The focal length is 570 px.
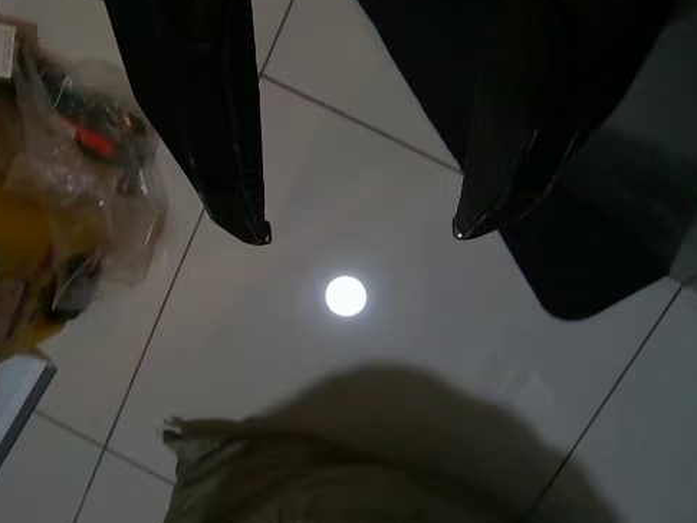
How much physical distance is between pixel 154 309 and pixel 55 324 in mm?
132

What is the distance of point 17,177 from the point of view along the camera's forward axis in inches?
24.02

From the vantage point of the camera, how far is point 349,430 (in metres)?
0.806

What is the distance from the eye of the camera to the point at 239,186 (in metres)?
0.089

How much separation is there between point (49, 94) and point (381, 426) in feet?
2.027

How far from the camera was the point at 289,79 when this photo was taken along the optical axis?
702mm

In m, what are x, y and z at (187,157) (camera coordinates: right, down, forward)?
(-0.023, -0.015, 0.080)

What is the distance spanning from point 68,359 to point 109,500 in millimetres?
231

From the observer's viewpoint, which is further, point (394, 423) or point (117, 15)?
point (394, 423)

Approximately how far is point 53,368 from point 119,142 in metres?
0.347

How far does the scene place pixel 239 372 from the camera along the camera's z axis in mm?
793

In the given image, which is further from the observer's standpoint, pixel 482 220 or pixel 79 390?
pixel 79 390

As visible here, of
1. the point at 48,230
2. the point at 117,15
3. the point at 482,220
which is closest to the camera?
the point at 117,15

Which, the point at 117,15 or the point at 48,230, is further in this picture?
the point at 48,230

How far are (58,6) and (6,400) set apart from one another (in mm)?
537

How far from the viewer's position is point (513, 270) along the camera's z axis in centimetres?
72.4

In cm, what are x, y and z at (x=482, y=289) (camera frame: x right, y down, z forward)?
(17.0, 3.7, 73.3)

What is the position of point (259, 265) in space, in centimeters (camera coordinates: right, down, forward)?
(-11.9, 0.5, 75.5)

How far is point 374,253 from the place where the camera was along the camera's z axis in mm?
736

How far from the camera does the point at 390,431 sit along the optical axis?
2.651 feet

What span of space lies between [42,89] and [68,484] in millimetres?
577

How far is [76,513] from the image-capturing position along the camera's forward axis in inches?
32.69

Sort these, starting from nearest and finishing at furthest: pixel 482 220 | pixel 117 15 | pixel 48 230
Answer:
pixel 117 15 → pixel 482 220 → pixel 48 230
